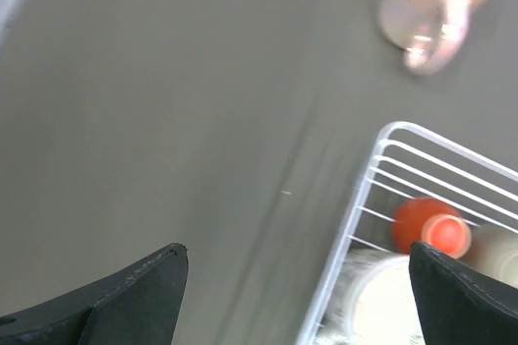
The lateral offset of the cream mug @ (430, 2) from the gripper fingertips is 0.119 m to the right.
The rack @ (412, 162) is positioned to the gripper's right.
The Euclidean distance from the gripper fingertips to the handle @ (430, 53) is 0.299 m.
Moving straight along its axis, the tool tip reaches the level of the rack @ (412, 162) after 0.218 m.
